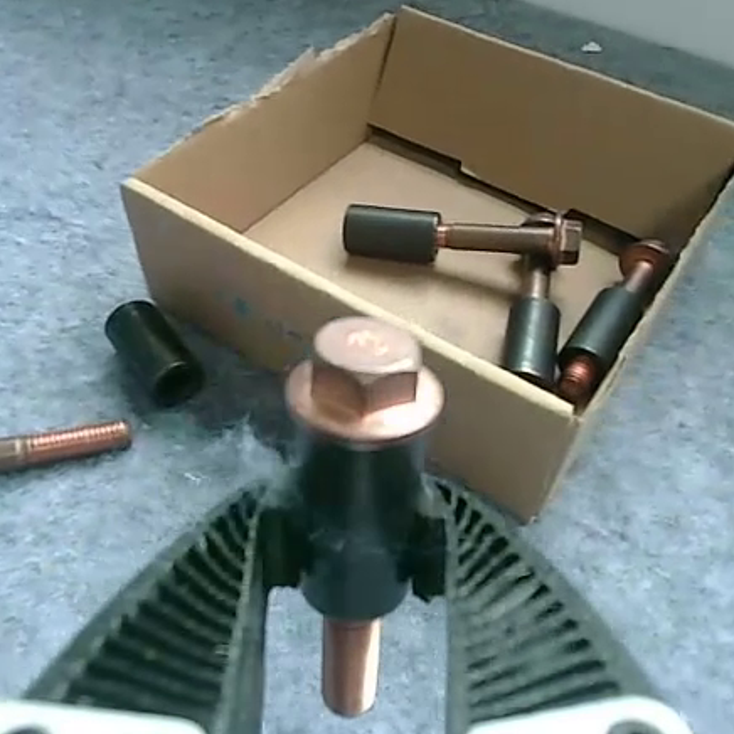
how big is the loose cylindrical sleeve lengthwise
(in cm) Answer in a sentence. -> Taking its longest dimension, the loose cylindrical sleeve measures about 3.8 centimeters.
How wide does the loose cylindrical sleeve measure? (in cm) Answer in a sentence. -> Width-wise, the loose cylindrical sleeve comes in at 2.0 centimeters.
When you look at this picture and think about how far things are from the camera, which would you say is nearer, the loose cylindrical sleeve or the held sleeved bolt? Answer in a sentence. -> Between the loose cylindrical sleeve and the held sleeved bolt, the lens is nearest to the held sleeved bolt.
